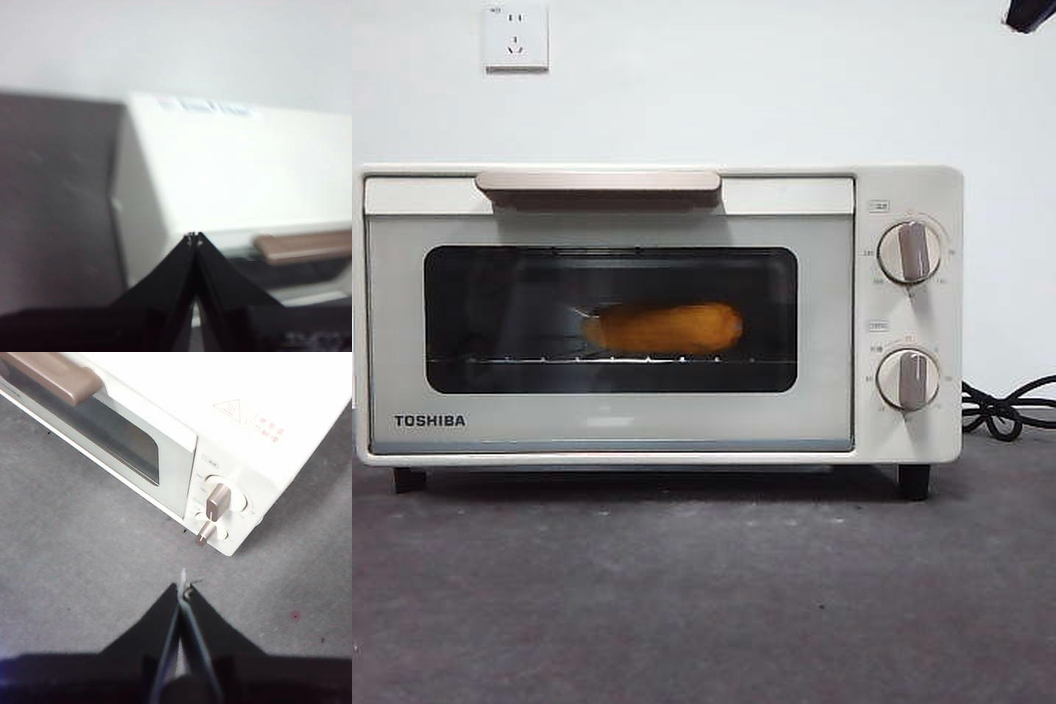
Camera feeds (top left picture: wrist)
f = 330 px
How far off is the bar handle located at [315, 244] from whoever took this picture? 302 mm
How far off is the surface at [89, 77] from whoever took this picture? 700 mm
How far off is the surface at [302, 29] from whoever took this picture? 721 mm
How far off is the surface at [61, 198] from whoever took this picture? 523 mm
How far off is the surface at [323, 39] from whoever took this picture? 752 mm
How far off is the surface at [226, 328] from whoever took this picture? 70 mm
